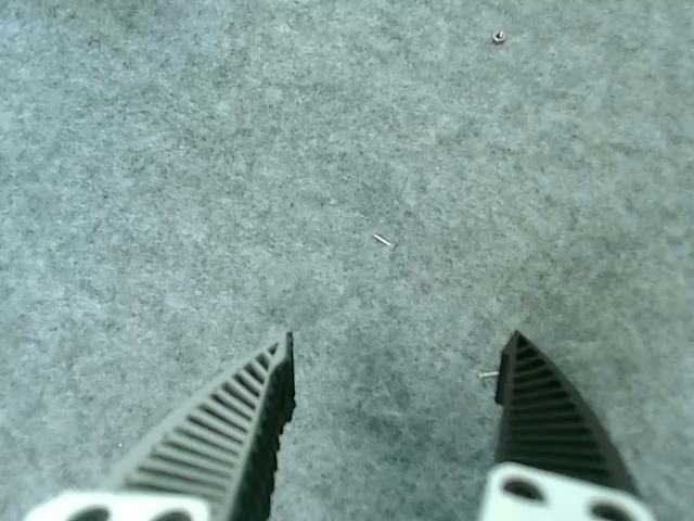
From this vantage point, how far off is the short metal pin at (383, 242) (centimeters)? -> Around 16.0 cm.
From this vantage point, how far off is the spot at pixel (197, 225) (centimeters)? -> Around 16.1 cm.
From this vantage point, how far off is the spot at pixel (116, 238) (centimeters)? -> Around 16.1 cm.
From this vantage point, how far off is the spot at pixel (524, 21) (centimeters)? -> Around 17.4 cm.
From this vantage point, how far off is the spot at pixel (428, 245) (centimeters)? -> Around 15.6 cm.
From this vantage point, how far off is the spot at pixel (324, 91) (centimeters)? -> Around 16.8 cm.
